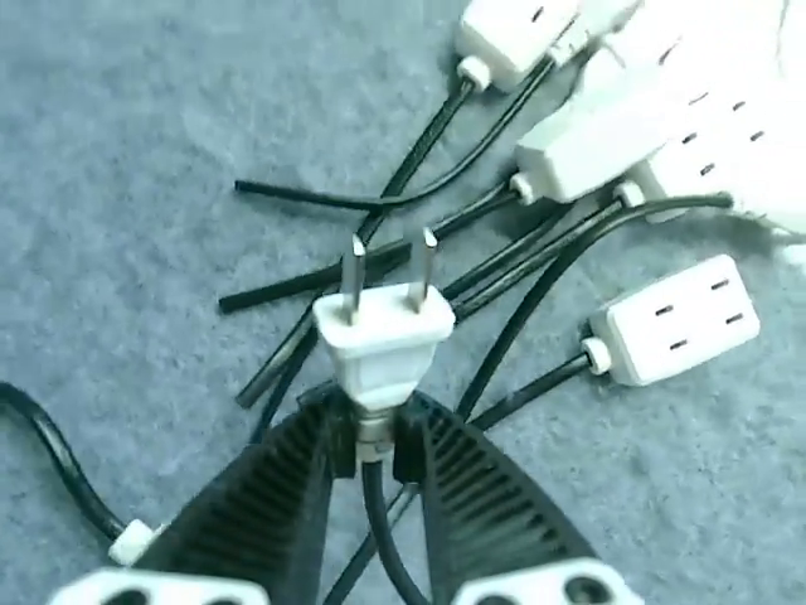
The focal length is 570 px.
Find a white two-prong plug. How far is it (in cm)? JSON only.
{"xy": [382, 330], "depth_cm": 10.6}
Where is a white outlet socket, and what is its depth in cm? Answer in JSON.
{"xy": [674, 322], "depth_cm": 18.4}
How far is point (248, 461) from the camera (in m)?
0.10
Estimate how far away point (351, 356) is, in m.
0.11
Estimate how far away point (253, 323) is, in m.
0.19
